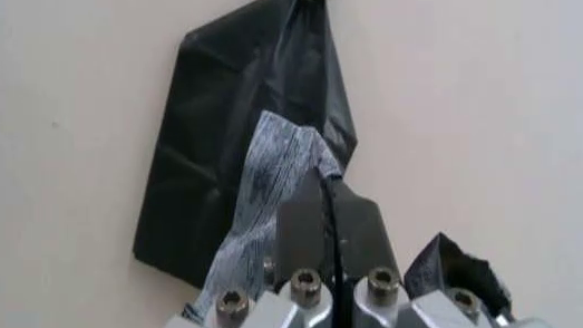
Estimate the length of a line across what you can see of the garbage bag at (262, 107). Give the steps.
True span ≈ 27.6 cm
Opposite edges: (171, 86), (353, 129)
Apparent span = sqrt((353 - 171)^2 + (129 - 86)^2) = 187 px
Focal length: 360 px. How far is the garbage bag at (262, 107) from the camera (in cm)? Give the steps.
Depth = focal length * true span / apparent span = 360 * 27.6 / 187 = 53.1 cm
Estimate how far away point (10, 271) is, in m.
0.47
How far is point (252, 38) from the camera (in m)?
0.49
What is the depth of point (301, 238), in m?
0.10
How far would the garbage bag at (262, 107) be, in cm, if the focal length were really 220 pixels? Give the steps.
Depth = focal length * true span / apparent span = 220 * 27.6 / 187 = 32.5 cm
